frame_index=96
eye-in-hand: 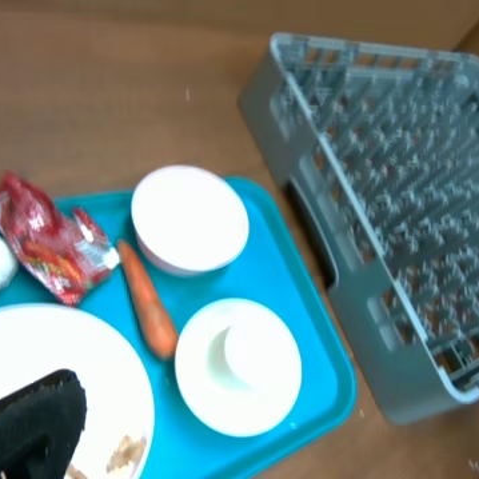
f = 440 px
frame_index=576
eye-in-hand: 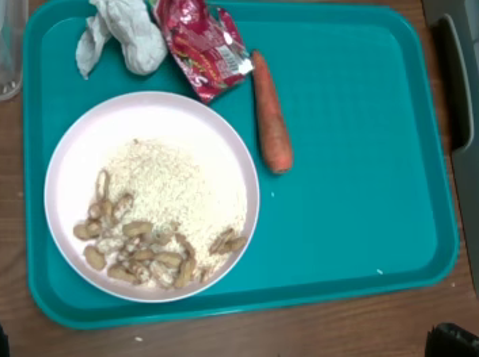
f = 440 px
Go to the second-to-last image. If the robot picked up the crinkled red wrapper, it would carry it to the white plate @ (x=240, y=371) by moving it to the right in the frame.
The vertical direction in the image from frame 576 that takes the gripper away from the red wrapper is down.
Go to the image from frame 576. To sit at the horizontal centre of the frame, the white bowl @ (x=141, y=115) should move right.
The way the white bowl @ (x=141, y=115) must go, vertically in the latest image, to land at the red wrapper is up.
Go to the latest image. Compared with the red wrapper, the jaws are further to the right in the image.
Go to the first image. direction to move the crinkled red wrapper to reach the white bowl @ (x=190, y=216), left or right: right
